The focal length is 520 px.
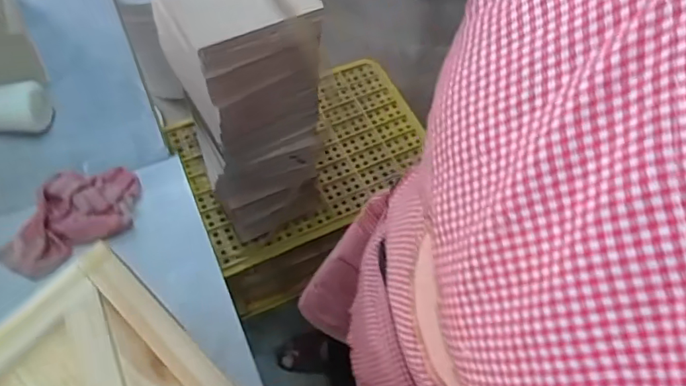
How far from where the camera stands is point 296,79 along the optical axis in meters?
0.76

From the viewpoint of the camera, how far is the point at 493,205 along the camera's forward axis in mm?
181

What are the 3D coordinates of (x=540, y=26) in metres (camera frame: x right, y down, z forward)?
(0.067, -0.057, 0.178)

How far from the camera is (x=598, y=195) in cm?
15.4

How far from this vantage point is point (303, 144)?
2.939ft

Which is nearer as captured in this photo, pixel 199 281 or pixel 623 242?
pixel 623 242

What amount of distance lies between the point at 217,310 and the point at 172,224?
13.3 cm

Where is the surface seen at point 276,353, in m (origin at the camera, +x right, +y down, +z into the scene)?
(-0.164, 0.392, 1.263)

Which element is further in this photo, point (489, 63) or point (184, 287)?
point (184, 287)

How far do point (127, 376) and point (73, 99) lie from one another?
1.736 feet

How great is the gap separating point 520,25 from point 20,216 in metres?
0.69

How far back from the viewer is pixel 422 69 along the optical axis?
5.957ft

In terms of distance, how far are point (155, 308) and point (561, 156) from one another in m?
0.31

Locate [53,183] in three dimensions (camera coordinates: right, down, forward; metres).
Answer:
(-0.367, -0.012, 0.655)

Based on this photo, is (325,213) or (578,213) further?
(325,213)

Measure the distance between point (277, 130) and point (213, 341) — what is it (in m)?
0.37

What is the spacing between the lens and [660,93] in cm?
14.5

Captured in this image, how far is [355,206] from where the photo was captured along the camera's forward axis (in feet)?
3.75

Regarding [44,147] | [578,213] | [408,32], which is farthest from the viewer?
[408,32]

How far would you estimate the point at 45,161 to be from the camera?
0.70 meters

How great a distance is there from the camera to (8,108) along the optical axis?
2.291 feet

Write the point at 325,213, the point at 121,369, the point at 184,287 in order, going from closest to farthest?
1. the point at 121,369
2. the point at 184,287
3. the point at 325,213

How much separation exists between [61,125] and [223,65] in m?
0.27
